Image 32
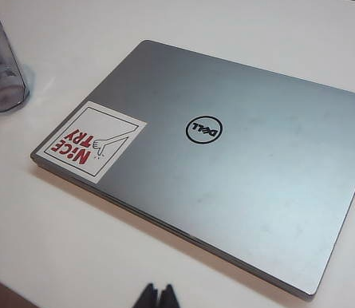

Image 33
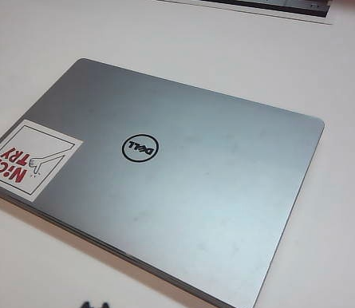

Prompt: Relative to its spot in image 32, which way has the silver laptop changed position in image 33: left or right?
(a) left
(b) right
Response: a

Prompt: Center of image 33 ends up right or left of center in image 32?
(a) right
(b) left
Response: a

